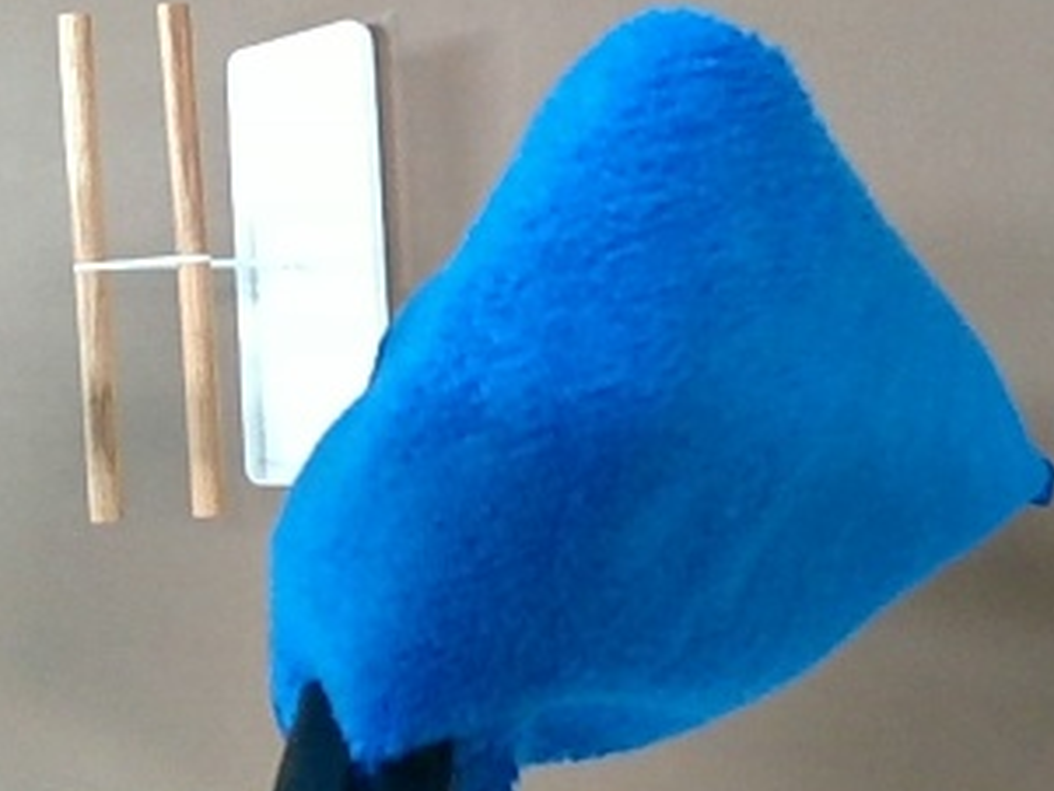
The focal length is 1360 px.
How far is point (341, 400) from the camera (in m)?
0.680
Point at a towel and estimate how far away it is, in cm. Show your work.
Location: (688, 418)
Opposite edges: (269, 663), (886, 225)
Size in pixels = sqrt((886 - 269)**2 + (663 - 225)**2) = 757 px
Physical size ~ 8.1 cm
Depth = focal length * physical size / size in pixels = 1360 * 8.1 / 757 = 14.6 cm
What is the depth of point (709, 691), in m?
0.149
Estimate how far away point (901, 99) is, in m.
0.516
